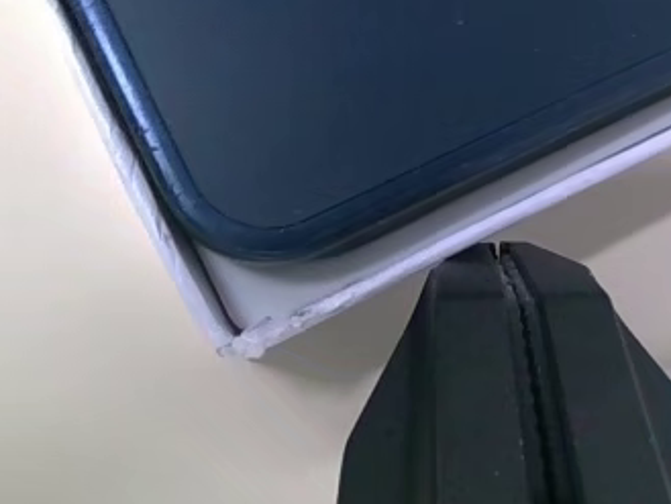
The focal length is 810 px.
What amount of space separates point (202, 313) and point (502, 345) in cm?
4.1

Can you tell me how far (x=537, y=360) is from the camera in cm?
7.1

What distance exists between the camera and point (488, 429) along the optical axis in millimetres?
64

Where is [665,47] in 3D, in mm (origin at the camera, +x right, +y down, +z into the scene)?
(44, -27, 103)

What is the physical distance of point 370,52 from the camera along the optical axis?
0.101m

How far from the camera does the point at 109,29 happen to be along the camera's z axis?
0.101 metres

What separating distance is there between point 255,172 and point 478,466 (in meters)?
0.048

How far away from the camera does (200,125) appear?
98 mm

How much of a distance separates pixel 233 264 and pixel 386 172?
0.021 m

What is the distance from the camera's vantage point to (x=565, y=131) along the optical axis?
0.099m

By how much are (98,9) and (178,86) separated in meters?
0.014

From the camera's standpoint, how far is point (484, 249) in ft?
0.283

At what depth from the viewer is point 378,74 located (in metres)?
0.100

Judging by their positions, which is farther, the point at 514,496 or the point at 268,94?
the point at 268,94

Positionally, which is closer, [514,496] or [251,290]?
[514,496]

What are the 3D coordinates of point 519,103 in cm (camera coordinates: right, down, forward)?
(2.3, -1.9, 10.0)

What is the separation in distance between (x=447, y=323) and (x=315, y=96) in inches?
1.49

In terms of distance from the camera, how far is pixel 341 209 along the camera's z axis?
0.096 meters

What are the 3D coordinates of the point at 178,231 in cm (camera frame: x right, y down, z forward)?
(-1.8, -0.3, 9.9)
